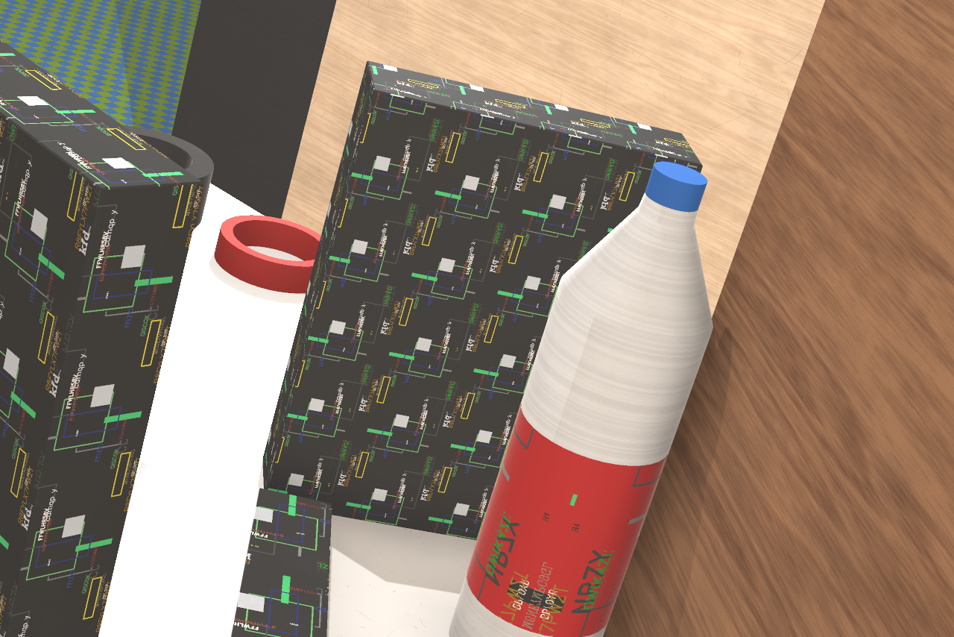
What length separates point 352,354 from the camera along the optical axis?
116.4cm

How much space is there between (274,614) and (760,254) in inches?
13.06

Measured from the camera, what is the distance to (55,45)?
166.65 inches

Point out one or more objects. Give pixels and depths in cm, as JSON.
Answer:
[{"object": "bottle", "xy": [594, 425], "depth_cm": 102.3}, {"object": "box", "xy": [442, 290], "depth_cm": 115.3}]

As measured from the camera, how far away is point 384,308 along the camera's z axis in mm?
1154

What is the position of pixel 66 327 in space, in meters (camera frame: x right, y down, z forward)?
(-0.178, 0.004, 0.822)

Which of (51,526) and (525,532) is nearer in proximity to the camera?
(51,526)

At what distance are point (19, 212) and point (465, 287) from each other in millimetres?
373

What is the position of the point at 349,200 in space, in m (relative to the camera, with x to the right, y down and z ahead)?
(-0.075, -0.070, 1.121)

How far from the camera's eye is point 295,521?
1.144 metres

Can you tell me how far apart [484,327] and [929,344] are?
40.1 centimetres

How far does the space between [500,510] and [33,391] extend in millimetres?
319

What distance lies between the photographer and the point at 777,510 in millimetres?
929

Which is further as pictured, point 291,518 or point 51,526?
point 291,518

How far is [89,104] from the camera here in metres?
0.882

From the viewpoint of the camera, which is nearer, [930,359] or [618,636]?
[930,359]

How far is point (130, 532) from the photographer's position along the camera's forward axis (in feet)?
3.555

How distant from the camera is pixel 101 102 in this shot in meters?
3.978
